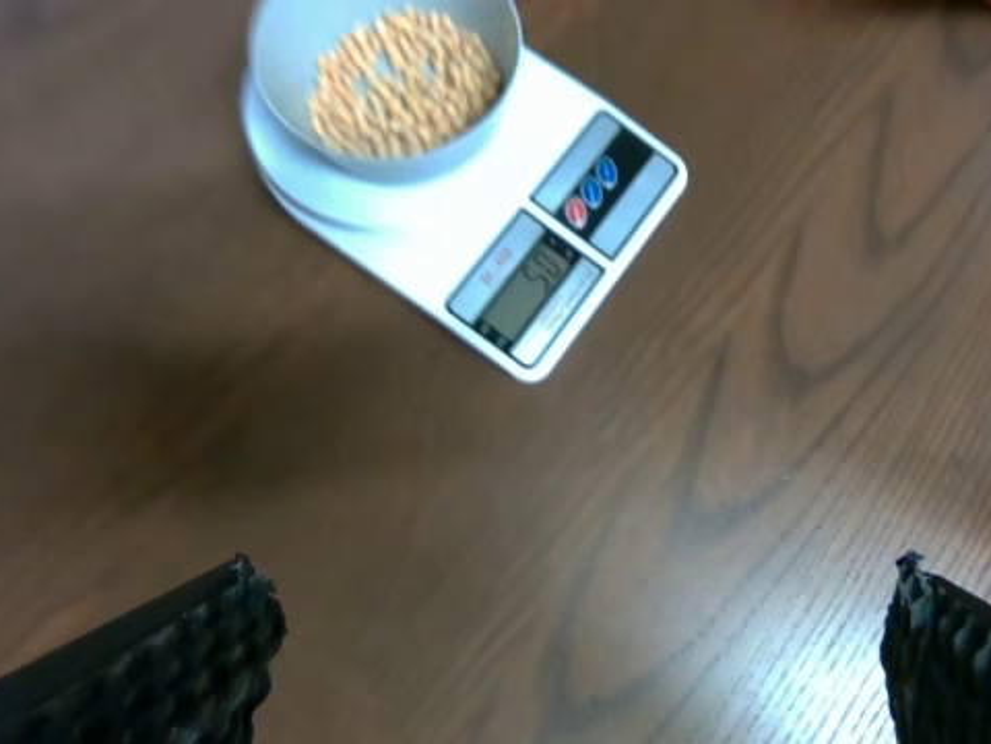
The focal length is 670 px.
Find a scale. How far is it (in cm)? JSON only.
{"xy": [506, 240], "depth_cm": 34.7}
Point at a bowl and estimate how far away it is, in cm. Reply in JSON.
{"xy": [281, 29], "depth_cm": 30.4}
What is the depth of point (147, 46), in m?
0.380
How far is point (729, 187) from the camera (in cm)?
38.7
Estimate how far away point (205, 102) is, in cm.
37.5
